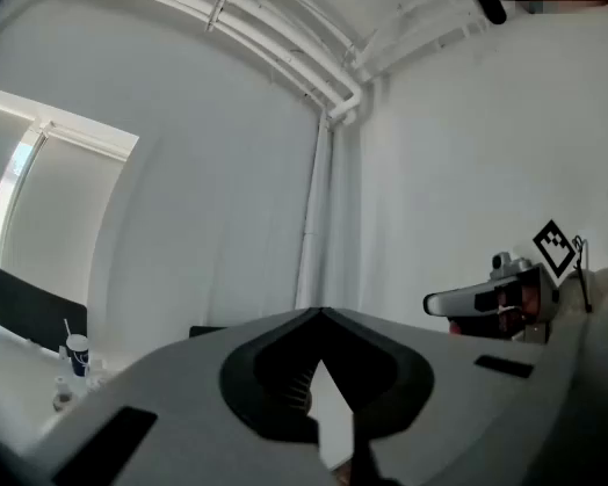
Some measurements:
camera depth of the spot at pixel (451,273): 85.2 centimeters
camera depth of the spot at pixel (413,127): 115.7 centimeters
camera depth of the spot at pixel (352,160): 157.6 centimeters
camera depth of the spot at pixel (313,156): 135.3 centimeters
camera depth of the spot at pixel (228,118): 91.2 centimeters
